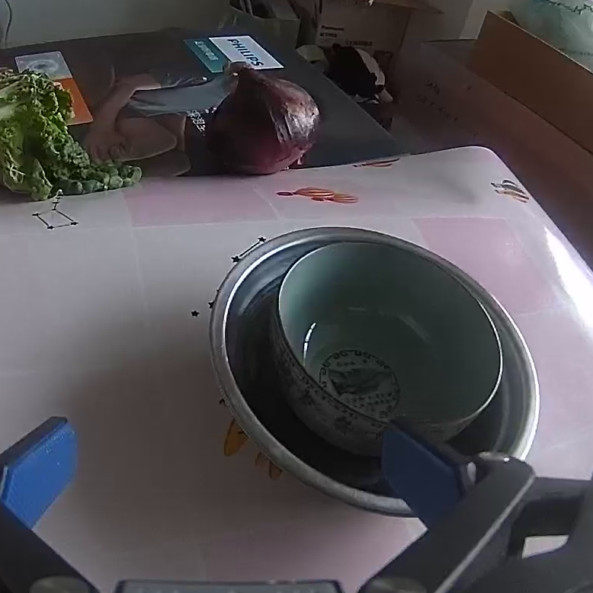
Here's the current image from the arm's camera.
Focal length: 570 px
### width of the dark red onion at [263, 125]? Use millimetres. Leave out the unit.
87

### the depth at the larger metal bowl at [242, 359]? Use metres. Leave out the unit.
0.253

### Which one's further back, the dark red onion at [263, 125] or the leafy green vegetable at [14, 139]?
dark red onion

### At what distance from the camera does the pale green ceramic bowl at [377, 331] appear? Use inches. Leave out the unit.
11.7

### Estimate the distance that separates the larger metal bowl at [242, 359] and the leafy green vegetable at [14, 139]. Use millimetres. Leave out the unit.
262

